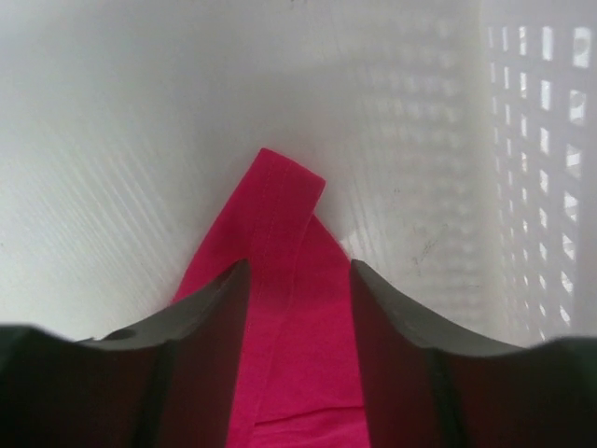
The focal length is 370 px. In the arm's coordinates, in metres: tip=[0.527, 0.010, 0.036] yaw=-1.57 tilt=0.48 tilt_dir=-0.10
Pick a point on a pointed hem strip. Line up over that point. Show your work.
Pointed hem strip: at (290, 206)
Where the gripper would land: (294, 254)
Gap right in the picture ≈ -0.001 m
Gap up in the picture ≈ 0.023 m
Picture right, in the arm's axes = (cos(yaw), sin(yaw)) = (cos(-1.57), sin(-1.57)) = (0.001, -1.000)
Picture up, in the arm's axes = (-sin(yaw), cos(yaw)) = (1.000, 0.001)
Move = gap right × picture right + gap up × picture up = -0.001 × (0.001, -1.000) + 0.023 × (1.000, 0.001) = (0.023, 0.001) m
Target = tip + move = (0.527, 0.010) + (0.023, 0.001) = (0.550, 0.011) m
Length of the move = √(0.023² + 0.001²) = 0.023 m
Lined up before moving (within 0.02 m)? 0.023 ≥ 0.02, so no
